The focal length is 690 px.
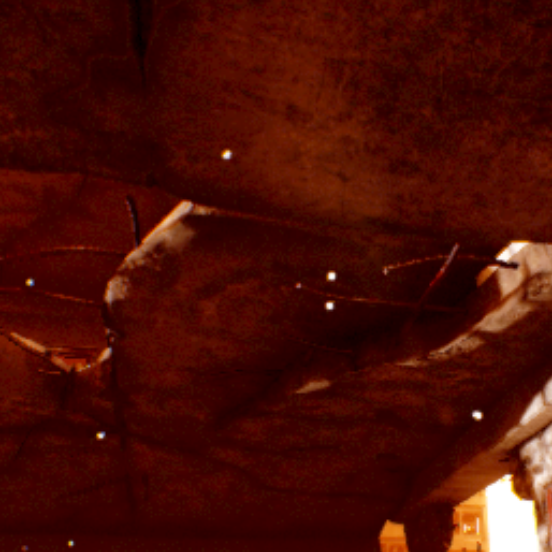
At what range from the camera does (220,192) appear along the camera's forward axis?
274 cm

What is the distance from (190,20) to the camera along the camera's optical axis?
6.85ft

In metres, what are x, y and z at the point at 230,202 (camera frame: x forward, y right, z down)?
(2.79, -0.14, -0.26)

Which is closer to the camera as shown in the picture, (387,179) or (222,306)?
(387,179)

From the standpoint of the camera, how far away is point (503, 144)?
234cm

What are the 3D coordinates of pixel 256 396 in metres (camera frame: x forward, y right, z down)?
(5.05, -0.11, 0.89)

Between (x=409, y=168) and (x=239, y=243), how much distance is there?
149 cm

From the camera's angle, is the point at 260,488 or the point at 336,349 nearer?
the point at 336,349

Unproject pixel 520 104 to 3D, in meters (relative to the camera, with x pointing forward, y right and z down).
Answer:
(2.19, 0.79, -0.54)

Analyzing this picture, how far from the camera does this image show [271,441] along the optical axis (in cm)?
544

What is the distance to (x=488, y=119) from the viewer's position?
7.38 feet

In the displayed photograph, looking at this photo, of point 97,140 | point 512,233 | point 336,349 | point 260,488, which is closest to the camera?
point 97,140

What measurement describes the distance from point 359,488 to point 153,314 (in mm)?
2955

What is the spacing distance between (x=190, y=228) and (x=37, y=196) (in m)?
4.37

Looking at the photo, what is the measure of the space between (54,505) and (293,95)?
5.44 metres

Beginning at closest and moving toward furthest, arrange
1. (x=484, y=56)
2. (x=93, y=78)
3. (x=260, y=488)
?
(x=484, y=56) < (x=93, y=78) < (x=260, y=488)

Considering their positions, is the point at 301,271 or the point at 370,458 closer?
the point at 301,271

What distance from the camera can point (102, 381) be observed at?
16.6 feet

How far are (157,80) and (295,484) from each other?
15.1ft

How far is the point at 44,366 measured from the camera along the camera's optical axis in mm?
5118

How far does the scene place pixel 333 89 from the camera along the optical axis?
2220mm

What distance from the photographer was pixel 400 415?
16.2 feet

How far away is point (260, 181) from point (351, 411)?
104 inches
